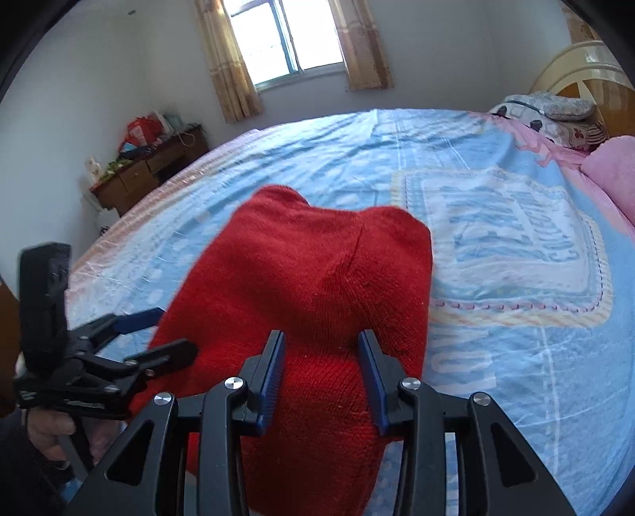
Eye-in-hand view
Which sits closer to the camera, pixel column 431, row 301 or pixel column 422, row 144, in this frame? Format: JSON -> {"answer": "pixel column 431, row 301"}
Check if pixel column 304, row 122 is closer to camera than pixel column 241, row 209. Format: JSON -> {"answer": false}
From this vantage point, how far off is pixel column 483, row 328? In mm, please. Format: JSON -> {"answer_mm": 149}
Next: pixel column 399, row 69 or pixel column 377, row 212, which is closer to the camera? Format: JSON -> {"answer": "pixel column 377, row 212"}
